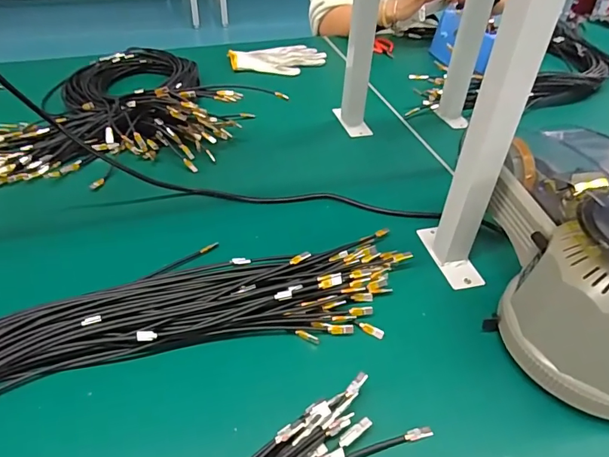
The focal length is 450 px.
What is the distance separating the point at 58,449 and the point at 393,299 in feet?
1.088

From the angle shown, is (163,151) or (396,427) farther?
(163,151)

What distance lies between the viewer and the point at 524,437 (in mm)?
369

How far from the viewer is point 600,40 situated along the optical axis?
3.898ft

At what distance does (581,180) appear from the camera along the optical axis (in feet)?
1.326

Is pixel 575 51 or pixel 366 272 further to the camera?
pixel 575 51

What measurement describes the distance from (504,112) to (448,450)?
11.32 inches

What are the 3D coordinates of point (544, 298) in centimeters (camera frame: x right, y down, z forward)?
(20.4, 5.9, 38.6)

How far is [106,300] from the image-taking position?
433mm

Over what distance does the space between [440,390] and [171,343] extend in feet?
0.808

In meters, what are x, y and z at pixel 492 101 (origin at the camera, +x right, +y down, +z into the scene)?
(0.164, -0.111, 0.397)

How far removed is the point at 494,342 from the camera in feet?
1.433

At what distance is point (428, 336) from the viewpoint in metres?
0.445

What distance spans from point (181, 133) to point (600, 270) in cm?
57.0

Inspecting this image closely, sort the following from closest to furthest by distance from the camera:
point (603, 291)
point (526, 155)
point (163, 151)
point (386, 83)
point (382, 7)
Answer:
point (603, 291)
point (526, 155)
point (163, 151)
point (386, 83)
point (382, 7)

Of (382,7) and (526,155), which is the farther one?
(382,7)

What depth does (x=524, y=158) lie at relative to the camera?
49.7 cm

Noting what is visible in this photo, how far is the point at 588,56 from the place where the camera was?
3.357 feet

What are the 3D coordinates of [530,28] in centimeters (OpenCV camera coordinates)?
(17.8, -15.7, 35.6)

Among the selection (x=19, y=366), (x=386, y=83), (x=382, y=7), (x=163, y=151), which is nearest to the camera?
(x=19, y=366)

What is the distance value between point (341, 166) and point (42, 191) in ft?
1.439

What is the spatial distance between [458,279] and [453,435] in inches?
7.14

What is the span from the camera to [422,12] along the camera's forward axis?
123.4 cm
